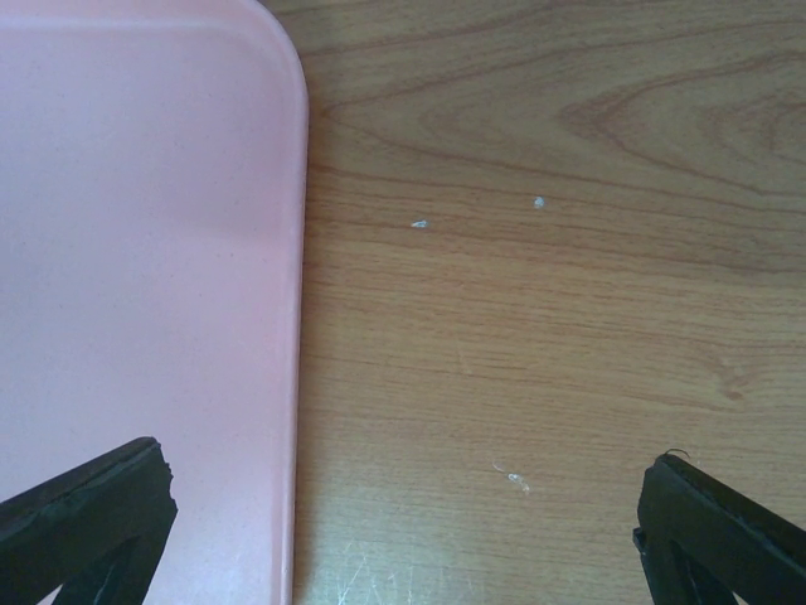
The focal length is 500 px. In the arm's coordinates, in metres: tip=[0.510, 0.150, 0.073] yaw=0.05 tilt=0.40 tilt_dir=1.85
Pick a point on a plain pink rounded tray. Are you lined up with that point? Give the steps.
Plain pink rounded tray: at (155, 114)
Going straight down, the gripper lands at: (427, 399)
Error right in the picture ≈ -0.086 m
Error up in the picture ≈ 0.088 m
Picture right, in the arm's axes = (cos(yaw), sin(yaw)) = (cos(0.05), sin(0.05)) = (0.999, 0.050)
Picture up, in the arm's axes = (-sin(yaw), cos(yaw)) = (-0.050, 0.999)
Move = error right × picture right + error up × picture up = -0.086 × (0.999, 0.050) + 0.088 × (-0.050, 0.999) = (-0.090, 0.084) m
Target = tip + move = (0.510, 0.150) + (-0.090, 0.084) = (0.420, 0.234) m
Length of the move = √((-0.090)² + 0.084²) = 0.123 m
Lined up (within 0.02 m)? 0.123 ≥ 0.02, so no
